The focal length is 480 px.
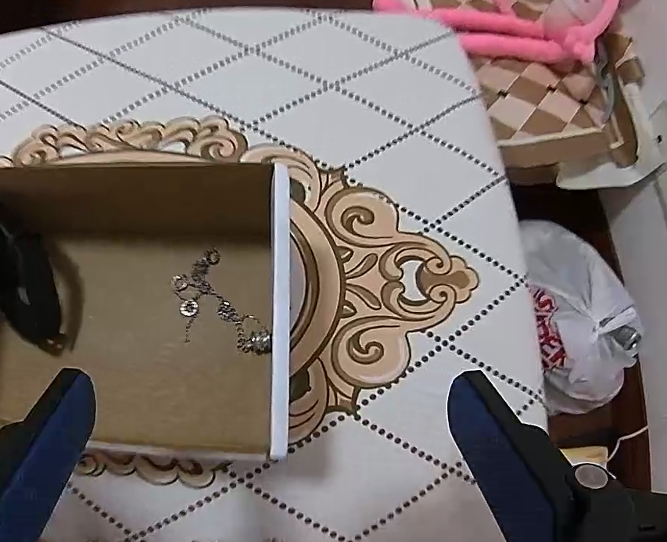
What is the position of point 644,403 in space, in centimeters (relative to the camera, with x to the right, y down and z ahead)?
(50.0, 21.3, 62.9)

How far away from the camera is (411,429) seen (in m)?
0.24

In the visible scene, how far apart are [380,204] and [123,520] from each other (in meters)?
0.22

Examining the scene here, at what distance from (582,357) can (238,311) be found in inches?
18.60

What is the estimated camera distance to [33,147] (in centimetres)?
26.4

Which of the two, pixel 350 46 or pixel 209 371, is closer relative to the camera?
pixel 209 371

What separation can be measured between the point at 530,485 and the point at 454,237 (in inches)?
8.26

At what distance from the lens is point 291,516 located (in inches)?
8.47

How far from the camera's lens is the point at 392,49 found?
321 millimetres

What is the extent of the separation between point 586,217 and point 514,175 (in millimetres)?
211

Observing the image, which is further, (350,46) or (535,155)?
(535,155)

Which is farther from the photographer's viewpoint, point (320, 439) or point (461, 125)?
point (461, 125)

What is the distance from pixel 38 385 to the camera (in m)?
0.22

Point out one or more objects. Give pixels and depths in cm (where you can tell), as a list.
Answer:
- black band (20,283)
- plastic bag (579,314): 56.4 cm
- thin silver chain (220,303)
- open cardboard box (280,306): 17.7 cm

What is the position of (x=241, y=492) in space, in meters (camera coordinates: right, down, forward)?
(-0.042, 0.109, 0.216)

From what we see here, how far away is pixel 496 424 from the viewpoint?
91mm

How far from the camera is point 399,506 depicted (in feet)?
0.73

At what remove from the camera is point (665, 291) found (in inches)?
23.25
